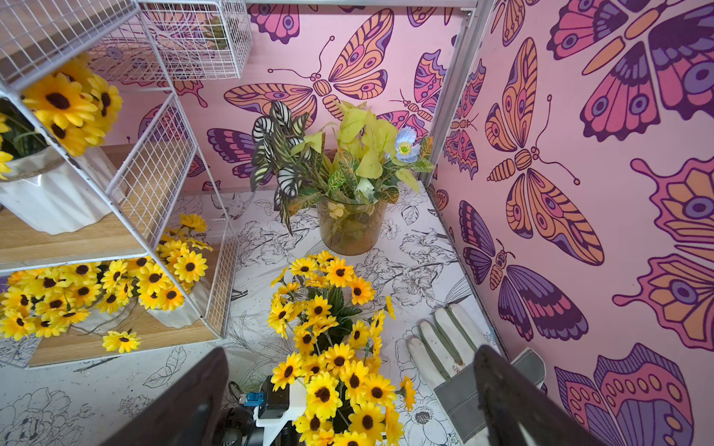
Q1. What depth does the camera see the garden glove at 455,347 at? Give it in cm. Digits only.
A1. 44.3

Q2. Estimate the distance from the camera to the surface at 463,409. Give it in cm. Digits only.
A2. 38.9

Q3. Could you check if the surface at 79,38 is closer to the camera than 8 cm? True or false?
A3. false

